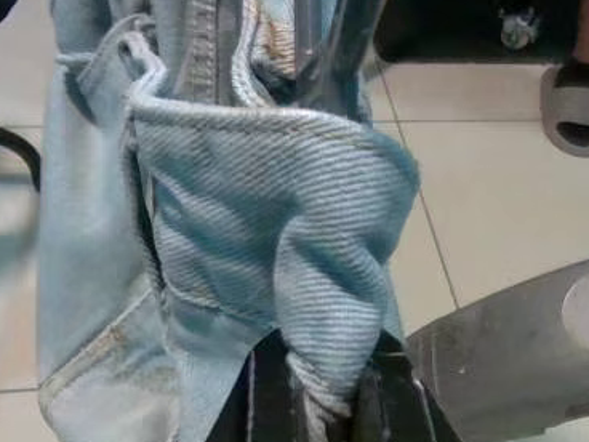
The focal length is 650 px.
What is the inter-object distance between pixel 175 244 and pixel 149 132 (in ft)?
0.070

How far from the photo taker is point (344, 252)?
8.1 cm

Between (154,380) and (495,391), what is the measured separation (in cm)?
26.8

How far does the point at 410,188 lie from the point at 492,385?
1.025ft

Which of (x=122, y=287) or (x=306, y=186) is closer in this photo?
(x=306, y=186)

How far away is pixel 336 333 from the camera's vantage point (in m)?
0.081

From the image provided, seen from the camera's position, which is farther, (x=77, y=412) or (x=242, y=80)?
(x=77, y=412)

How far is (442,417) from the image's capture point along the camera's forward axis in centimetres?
7.8

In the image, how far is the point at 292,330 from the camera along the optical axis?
83 mm

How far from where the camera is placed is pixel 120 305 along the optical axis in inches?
6.74

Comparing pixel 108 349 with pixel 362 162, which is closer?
pixel 362 162

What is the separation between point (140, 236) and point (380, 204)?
8.3cm

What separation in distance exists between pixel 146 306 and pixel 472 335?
266 millimetres

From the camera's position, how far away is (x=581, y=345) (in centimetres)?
32.1

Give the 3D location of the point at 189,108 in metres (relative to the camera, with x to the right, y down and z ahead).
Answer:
(-0.014, -0.015, 0.086)

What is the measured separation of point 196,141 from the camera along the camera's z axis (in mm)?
86

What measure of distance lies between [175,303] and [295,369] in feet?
0.142

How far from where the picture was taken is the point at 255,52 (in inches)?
3.94

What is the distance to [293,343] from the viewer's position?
83mm

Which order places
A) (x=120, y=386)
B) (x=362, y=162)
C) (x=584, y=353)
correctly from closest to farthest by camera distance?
1. (x=362, y=162)
2. (x=120, y=386)
3. (x=584, y=353)

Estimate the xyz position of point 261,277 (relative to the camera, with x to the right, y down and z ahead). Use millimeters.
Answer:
(-5, 9, 97)

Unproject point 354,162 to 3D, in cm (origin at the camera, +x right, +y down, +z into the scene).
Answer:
(0.7, -0.7, 7.8)

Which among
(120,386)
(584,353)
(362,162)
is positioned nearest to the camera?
(362,162)
